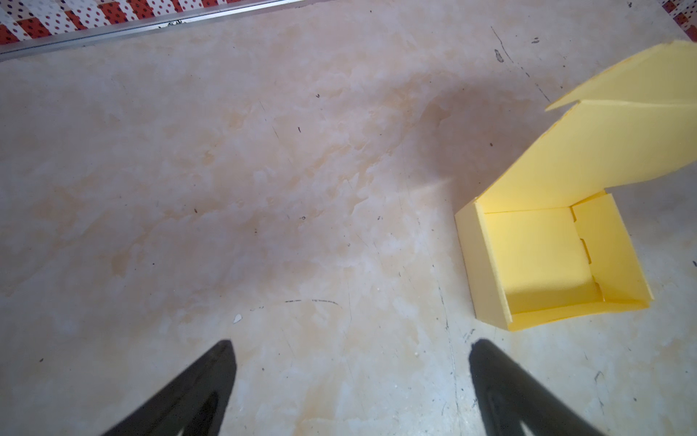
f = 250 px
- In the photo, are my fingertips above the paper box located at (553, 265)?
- No.
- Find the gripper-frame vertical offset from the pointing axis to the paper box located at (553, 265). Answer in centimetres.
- Down: 7.7 centimetres.
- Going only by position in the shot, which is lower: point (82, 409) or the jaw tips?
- Point (82, 409).
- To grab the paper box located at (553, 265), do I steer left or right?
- Right.
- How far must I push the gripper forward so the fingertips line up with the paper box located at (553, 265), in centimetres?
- Approximately 15.1 centimetres.
